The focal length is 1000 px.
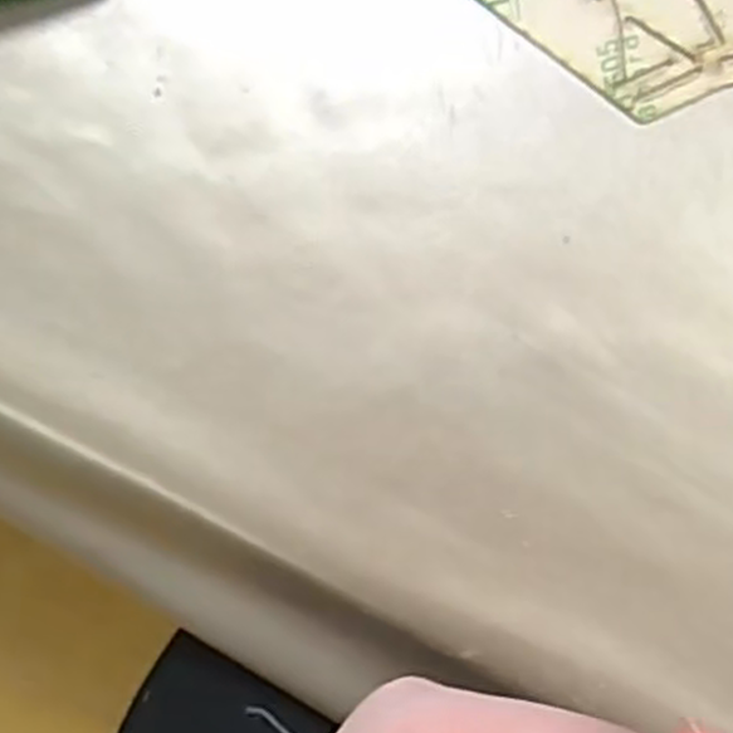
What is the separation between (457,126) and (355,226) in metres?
0.044

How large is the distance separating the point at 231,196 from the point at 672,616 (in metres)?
0.190

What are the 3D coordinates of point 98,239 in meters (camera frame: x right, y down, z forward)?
(-0.079, -0.037, 0.323)

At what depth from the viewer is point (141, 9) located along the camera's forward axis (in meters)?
0.326

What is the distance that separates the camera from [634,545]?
1.014ft

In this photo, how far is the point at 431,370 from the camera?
1.031ft

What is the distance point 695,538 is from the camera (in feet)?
1.007

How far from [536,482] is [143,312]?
0.433 feet

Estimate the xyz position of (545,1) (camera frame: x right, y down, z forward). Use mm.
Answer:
(56, -110, 316)

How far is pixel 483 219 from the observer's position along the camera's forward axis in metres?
0.318

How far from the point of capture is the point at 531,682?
1.015ft

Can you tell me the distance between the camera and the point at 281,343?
316 mm

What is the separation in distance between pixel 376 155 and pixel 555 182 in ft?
0.183

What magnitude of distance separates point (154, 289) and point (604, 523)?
0.516ft

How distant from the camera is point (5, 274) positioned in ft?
1.064

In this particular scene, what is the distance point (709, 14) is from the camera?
312 millimetres

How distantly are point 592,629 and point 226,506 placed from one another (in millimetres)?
123

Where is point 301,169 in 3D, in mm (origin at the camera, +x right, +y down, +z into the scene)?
(-18, -59, 320)
